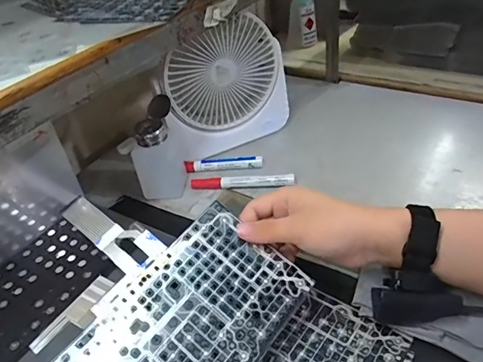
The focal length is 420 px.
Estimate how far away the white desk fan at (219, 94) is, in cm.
58.4
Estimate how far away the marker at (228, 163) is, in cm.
59.3
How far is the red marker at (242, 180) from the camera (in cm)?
55.8
